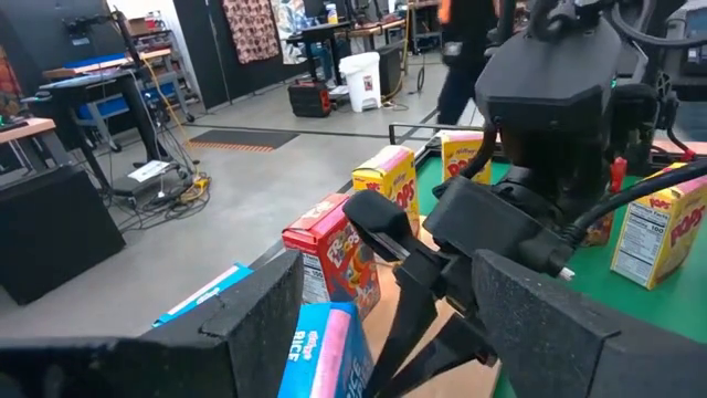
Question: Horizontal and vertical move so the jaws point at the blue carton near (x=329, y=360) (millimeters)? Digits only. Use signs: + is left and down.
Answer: (24, 86)

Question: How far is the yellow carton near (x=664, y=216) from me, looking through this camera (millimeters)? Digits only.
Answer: 356

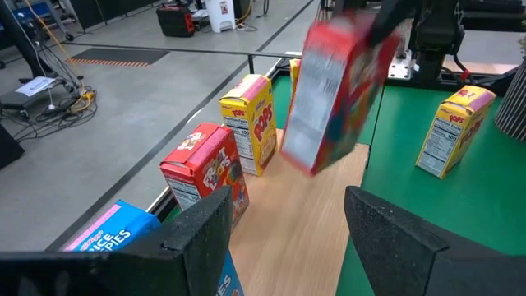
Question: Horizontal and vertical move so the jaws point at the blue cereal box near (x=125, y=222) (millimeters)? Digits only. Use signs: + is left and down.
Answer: (115, 62)

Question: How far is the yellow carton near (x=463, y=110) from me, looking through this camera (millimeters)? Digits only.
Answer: 342

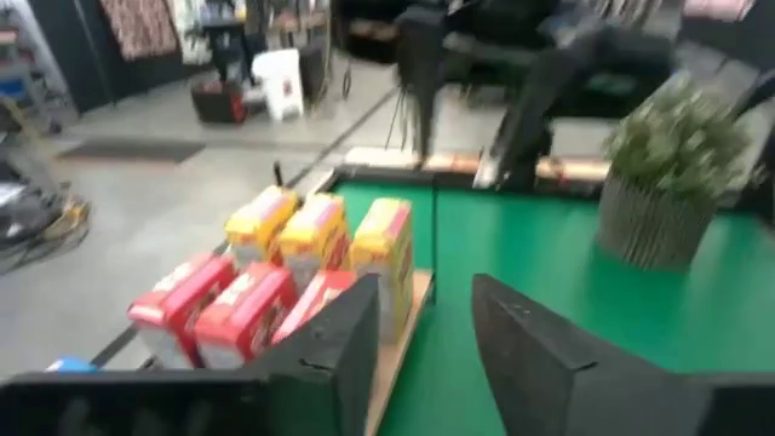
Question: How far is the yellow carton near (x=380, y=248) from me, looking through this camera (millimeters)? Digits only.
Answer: 337

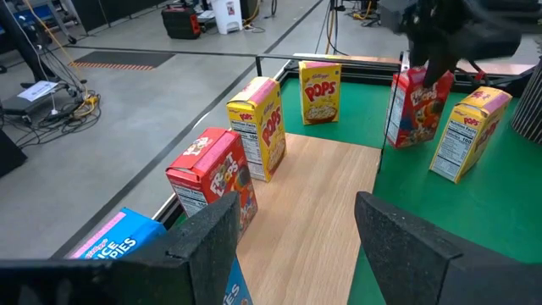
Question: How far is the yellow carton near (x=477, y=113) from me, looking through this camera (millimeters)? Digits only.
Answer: 342

